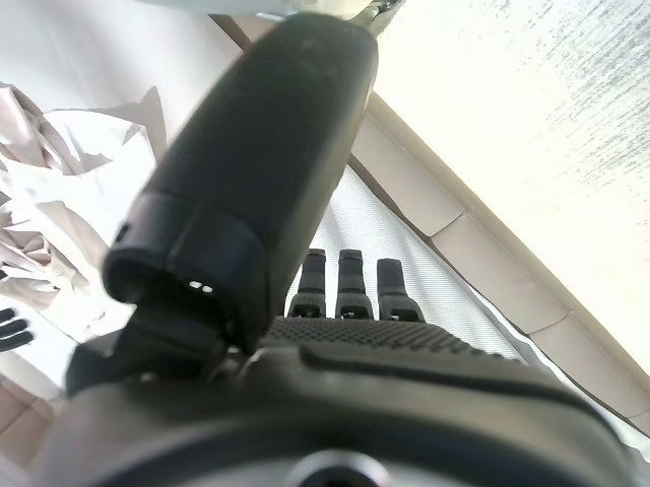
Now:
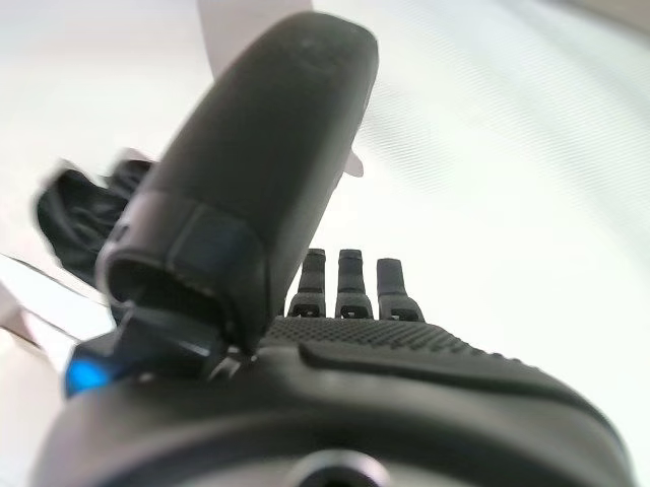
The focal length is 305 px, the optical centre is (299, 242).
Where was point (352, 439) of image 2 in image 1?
on the gripper
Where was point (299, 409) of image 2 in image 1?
on the gripper
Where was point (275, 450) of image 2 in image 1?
on the gripper
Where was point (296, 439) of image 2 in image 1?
on the gripper
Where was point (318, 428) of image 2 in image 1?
on the gripper
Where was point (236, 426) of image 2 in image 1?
on the gripper
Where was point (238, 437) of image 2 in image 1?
on the gripper
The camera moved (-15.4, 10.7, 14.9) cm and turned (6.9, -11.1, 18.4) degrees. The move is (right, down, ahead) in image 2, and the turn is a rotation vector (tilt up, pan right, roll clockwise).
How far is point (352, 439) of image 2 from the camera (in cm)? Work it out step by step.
In image 1: it moves with the camera, so can't triangulate
Depth ≈ 4.2 cm
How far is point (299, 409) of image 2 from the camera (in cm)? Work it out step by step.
In image 1: it moves with the camera, so can't triangulate
Depth ≈ 4.3 cm
